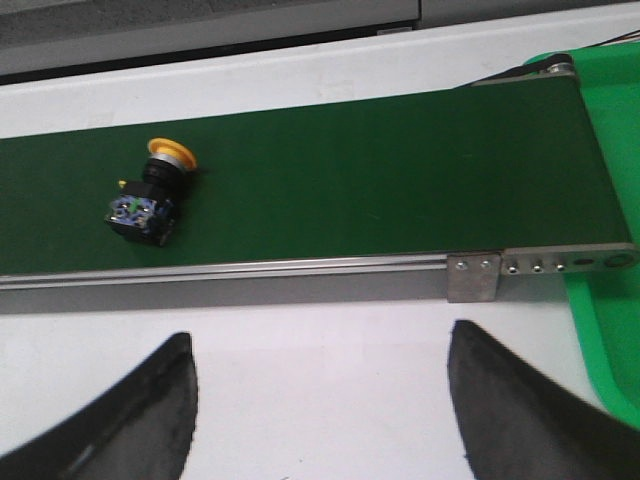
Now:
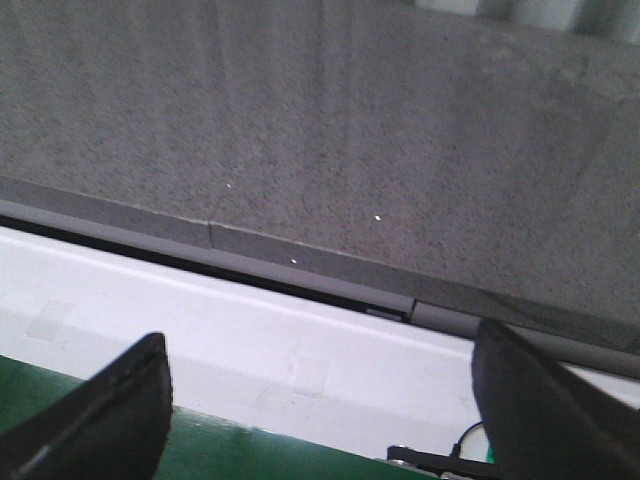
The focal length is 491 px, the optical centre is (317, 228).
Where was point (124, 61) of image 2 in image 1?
out of view
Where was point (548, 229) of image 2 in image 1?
out of view
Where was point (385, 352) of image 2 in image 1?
[403, 55]
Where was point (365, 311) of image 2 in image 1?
[376, 33]
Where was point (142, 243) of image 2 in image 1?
[152, 45]
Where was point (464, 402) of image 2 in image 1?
[488, 66]
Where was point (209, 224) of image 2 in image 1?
out of view
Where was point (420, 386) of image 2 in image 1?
[443, 68]
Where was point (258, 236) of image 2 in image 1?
out of view
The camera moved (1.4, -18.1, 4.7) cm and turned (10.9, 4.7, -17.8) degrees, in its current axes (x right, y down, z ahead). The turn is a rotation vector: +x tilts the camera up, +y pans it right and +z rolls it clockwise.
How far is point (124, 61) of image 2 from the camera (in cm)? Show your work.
In image 1: out of view, so can't triangulate
Depth by eye ≈ 70.0 cm
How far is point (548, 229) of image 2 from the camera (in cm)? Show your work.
In image 1: out of view, so can't triangulate
Depth by eye ≈ 52.4 cm
